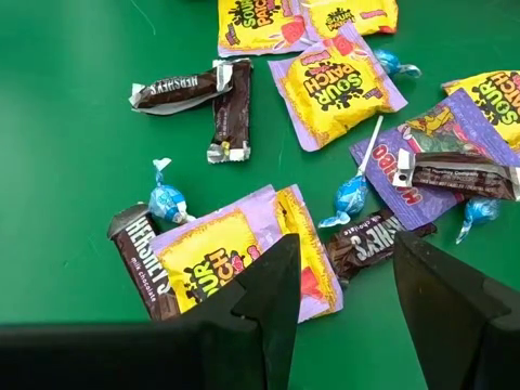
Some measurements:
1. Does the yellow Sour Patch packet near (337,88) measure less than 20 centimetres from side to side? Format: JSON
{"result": true}
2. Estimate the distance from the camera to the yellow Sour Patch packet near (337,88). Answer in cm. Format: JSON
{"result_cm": 24.3}
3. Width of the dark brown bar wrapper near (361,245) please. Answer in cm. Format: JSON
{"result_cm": 2.6}
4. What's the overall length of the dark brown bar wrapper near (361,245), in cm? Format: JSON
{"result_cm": 4.8}
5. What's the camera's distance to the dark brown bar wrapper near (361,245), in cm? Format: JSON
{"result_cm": 20.1}
